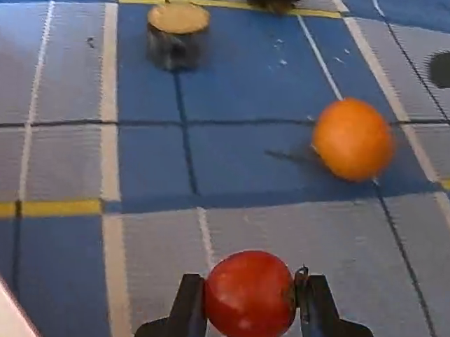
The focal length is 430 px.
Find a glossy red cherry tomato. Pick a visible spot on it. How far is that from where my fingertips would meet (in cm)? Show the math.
Where the fingertips would meet: at (250, 286), depth: about 13.1 cm
Glossy red cherry tomato: at (248, 291), depth: about 10.5 cm
Forward = object depth - fingertip depth = 10.5 - 13.1 = -2.6 cm
Right of the fingertips: about 0.0 cm
Down from the fingertips: about -0.6 cm
Distance = sqrt(forward^2 + right^2 + down^2) = sqrt((-2.6)^2 + 0.0^2 + (-0.6)^2) = 2.7 cm
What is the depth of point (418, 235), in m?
0.205
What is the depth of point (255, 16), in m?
0.283
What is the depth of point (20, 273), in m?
0.148
